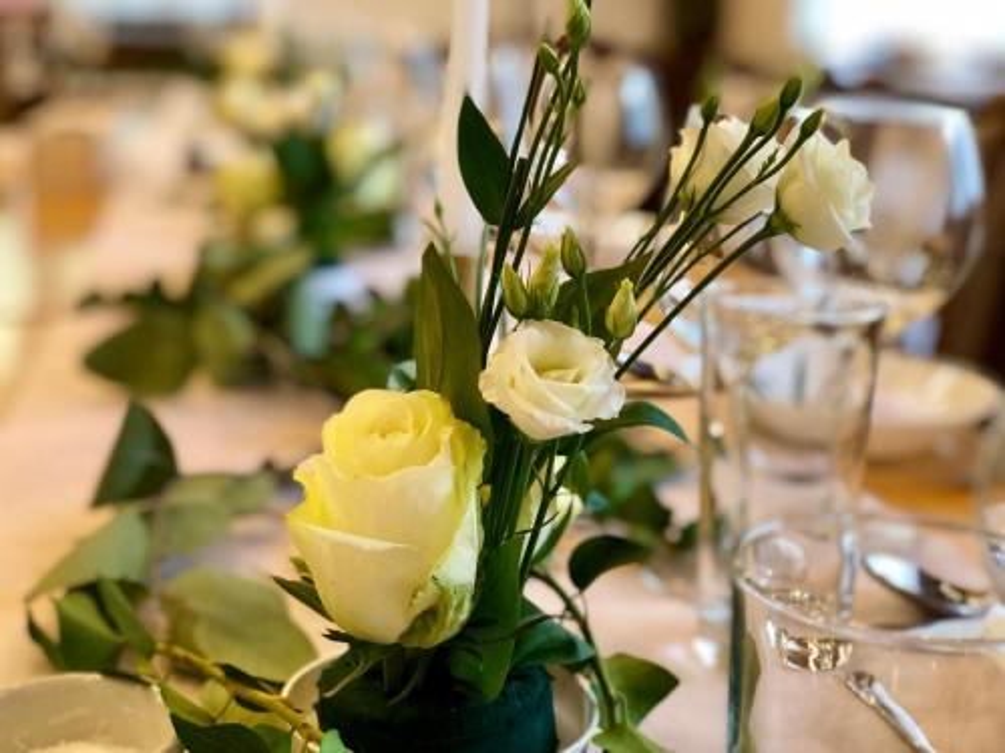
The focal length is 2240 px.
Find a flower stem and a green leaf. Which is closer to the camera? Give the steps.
Flower stem: pixel (240, 689), depth ~ 67.1 cm
Green leaf: pixel (449, 344), depth ~ 60.3 cm
Compare the depths: 60.3 < 67.1
Closer to the camera: green leaf
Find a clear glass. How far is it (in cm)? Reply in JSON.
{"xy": [774, 422], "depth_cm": 83.7}
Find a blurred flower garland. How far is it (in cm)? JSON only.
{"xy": [276, 245], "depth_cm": 127.8}
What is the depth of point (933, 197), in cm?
94.6
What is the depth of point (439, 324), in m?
0.611
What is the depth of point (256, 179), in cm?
135.8
